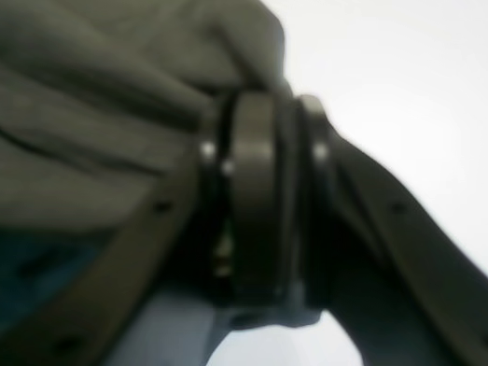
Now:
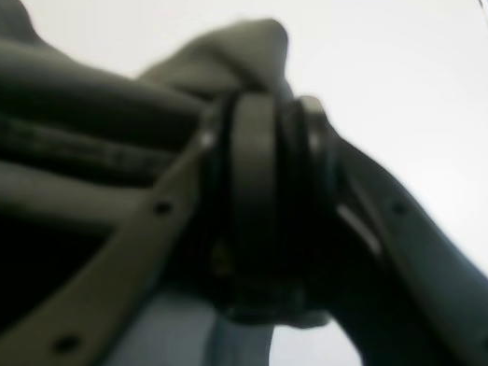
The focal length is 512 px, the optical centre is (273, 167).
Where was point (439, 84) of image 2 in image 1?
[472, 117]
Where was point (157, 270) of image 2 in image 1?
on the gripper
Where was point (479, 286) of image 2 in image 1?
on the gripper
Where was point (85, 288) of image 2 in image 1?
on the gripper
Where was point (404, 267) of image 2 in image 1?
on the gripper
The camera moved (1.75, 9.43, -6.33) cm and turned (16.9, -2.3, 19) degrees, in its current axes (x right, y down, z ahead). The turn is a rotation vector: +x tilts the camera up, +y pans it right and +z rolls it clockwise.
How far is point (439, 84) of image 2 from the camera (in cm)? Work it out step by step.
Same point in image 1: (472, 117)
Lens distortion: small
With the camera's turn undone = (472, 117) rotated by (-16.9, 2.3, -19) degrees = (492, 200)
Shift in y = 200 - 84 = 116 px
Pixels from centre = 200 - 167 = 33 px
Depth = (focal length × move down - pixels from centre × move ahead) / shift = (512 × 9.43 - 33 × (-6.33)) / 116 = (4828.16 - (-208.89)) / 116 = 5037.05 / 116 = 43.4 cm
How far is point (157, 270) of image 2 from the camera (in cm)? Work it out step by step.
Same point in image 1: it moves with the camera, so can't triangulate
Depth ≈ 7.2 cm
